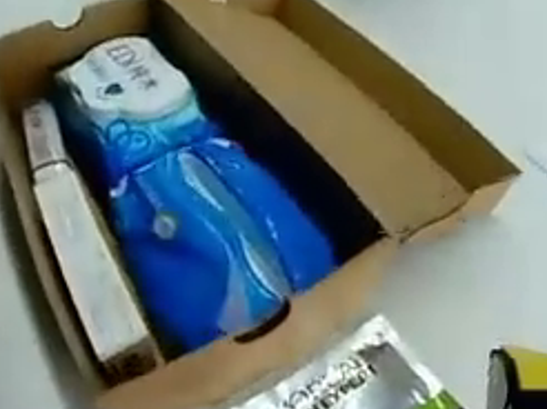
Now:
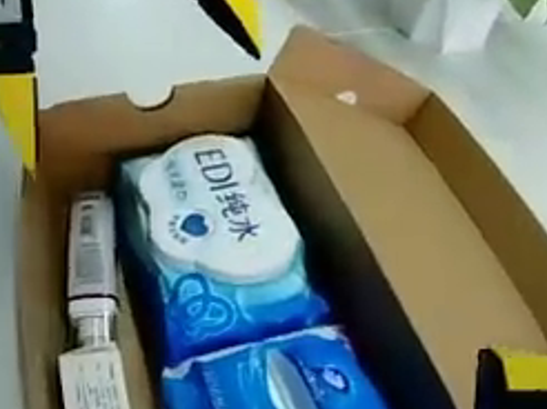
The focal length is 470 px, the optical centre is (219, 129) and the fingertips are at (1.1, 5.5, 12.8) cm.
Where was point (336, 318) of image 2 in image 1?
[230, 136]
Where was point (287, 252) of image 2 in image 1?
[183, 92]
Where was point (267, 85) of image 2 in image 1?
out of view
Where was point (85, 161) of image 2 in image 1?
[27, 76]
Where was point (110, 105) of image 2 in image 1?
[38, 31]
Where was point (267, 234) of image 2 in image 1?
[166, 83]
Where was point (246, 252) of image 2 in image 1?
[152, 95]
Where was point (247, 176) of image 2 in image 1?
[147, 55]
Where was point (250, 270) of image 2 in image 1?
[157, 106]
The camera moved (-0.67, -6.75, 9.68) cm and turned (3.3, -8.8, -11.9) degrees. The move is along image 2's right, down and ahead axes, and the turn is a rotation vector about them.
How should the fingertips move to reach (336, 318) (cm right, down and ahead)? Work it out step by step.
In image 1: (230, 136)
Lens distortion: too large to triangulate
Depth: about 22.1 cm
Right of the camera: about 6.0 cm
Down from the camera: about 9.7 cm
Offset = (right, down, depth) - fingertips = (6.0, 9.7, 22.1) - (1.1, 5.5, 12.8) = (4.9, 4.2, 9.3) cm
Between the fingers? no
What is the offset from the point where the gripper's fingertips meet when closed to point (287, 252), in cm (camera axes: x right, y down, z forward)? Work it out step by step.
In image 1: (183, 92)
Lens distortion: small
With the camera's turn undone = (183, 92) rotated by (-3.3, 8.8, 11.9) degrees = (260, 120)
Parallax in y = 120 - 252 = -132 px
Pixels from centre = 120 - 129 = -9 px
Depth = (focal length * move down - pixels from centre * move ahead) / parallax = (470 * (-6.75) - (-9) * 9.68) / (-132) = (-3172.5 - (-87.12)) / (-132) = -3085.38 / (-132) = 23.4 cm
Right of the camera: about 3.5 cm
Down from the camera: about 6.3 cm
Offset = (right, down, depth) - fingertips = (3.5, 6.3, 23.4) - (1.1, 5.5, 12.8) = (2.4, 0.8, 10.6) cm
Between the fingers? no
